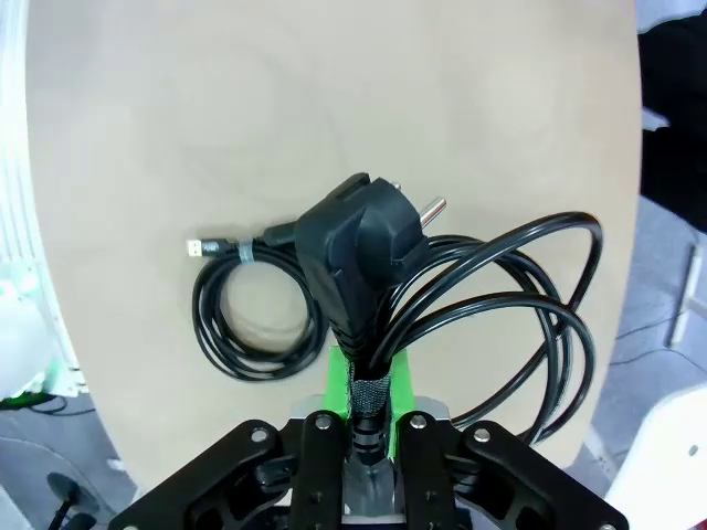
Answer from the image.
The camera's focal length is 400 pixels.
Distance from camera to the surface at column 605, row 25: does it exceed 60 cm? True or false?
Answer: false
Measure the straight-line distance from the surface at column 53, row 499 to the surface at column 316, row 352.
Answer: about 268.2 cm
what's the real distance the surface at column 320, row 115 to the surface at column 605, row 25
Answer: about 27.9 cm
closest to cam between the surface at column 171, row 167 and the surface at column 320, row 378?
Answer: the surface at column 171, row 167
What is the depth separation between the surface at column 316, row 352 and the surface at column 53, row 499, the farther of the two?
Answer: about 135.1 cm
